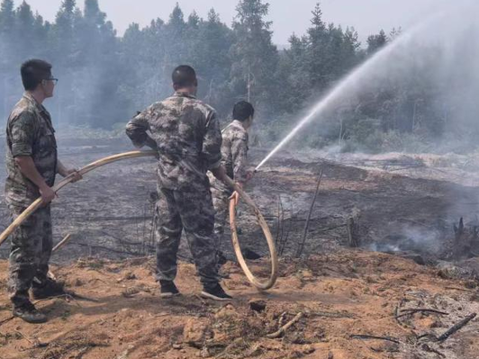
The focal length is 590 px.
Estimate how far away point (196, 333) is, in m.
4.936
